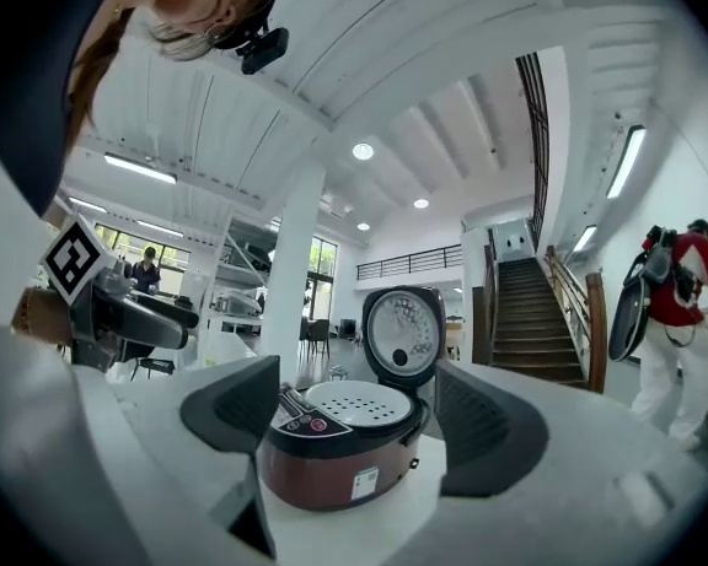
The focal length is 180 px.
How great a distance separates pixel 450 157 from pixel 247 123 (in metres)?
5.263

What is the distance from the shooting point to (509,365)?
1883 millimetres

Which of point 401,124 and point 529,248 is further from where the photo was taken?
point 529,248

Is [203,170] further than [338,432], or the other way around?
[203,170]

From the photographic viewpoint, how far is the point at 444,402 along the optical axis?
74mm

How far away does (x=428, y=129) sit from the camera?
339.3 cm

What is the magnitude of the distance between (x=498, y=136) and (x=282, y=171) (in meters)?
5.476

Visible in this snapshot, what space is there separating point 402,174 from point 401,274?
11.525 feet

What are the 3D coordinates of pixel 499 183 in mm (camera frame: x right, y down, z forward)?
(4610, -3066, 4437)

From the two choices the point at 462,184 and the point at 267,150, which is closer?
the point at 267,150

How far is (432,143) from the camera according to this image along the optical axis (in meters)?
3.763

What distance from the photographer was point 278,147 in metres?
1.751

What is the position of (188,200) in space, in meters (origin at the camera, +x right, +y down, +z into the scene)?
(-3.309, -1.572, 2.754)

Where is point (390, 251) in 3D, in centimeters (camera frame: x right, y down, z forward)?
(146.8, -128.9, 732.4)

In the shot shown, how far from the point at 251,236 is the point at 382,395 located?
1694 millimetres

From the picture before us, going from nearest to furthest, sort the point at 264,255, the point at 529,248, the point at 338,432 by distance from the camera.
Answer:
the point at 338,432 < the point at 264,255 < the point at 529,248

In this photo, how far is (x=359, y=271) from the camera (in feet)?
26.663

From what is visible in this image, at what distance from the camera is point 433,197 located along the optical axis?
6.122 meters

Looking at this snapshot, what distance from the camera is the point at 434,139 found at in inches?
143.32

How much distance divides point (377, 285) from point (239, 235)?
6295mm

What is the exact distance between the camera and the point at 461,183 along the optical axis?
533.4cm

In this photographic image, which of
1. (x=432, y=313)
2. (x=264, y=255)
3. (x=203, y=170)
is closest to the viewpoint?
(x=432, y=313)

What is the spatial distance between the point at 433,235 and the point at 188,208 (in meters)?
7.136
